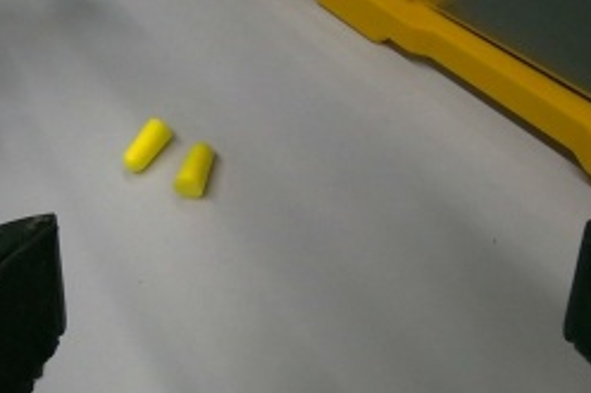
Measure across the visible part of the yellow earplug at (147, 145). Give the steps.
Actual size ≈ 2.5 cm
Edge pixels: (129, 169), (163, 124)
Size in pixels = √((163 − 129)² + (169 − 124)²) = 56 px
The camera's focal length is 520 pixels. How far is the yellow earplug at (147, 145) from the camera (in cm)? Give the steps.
Distance from the camera = focal length × actual size ÷ size in pixels = 520 × 2.5 ÷ 56 = 23.2 cm
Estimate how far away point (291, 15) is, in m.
0.288
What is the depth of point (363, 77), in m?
0.249
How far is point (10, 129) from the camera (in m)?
0.258
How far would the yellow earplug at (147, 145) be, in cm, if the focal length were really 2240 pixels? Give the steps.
Distance from the camera = focal length × actual size ÷ size in pixels = 2240 × 2.5 ÷ 56 = 100.0 cm
